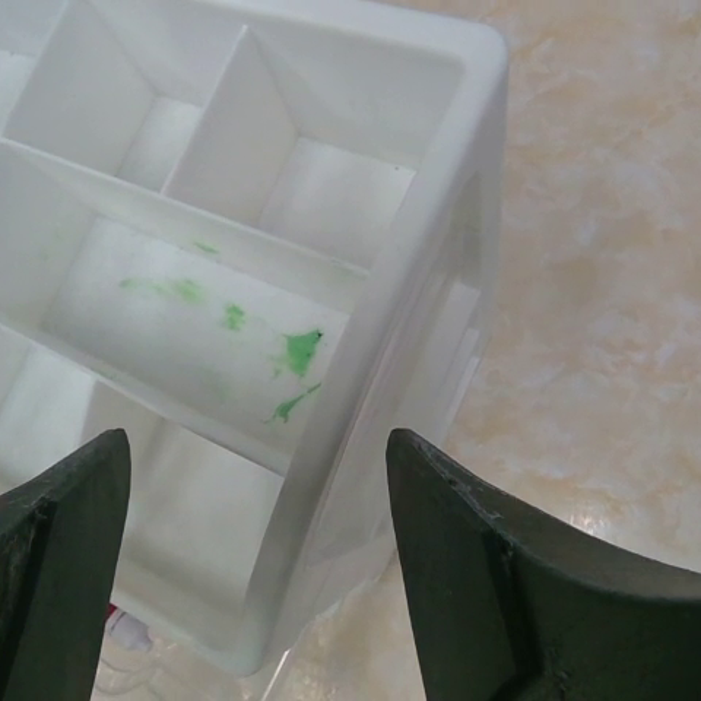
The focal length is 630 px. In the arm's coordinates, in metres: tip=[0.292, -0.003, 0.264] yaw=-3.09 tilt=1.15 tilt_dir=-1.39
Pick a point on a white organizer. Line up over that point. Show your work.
White organizer: at (319, 145)
Where the gripper would land: (264, 444)
Gap right in the picture ≈ 0.007 m
Gap up in the picture ≈ 0.104 m
Picture right, in the arm's axes = (cos(yaw), sin(yaw)) = (cos(-3.09), sin(-3.09)) = (-0.999, -0.052)
Picture up, in the arm's axes = (-sin(yaw), cos(yaw)) = (0.052, -0.999)
Move = gap right × picture right + gap up × picture up = 0.007 × (-0.999, -0.052) + 0.104 × (0.052, -0.999) = (-0.002, -0.104) m
Target = tip + move = (0.292, -0.003) + (-0.002, -0.104) = (0.290, -0.107) m
Distance to move = √((-0.002)² + (-0.104)²) = 0.104 m
Already lined up (within 0.02 m)? 0.104 ≥ 0.02, so no
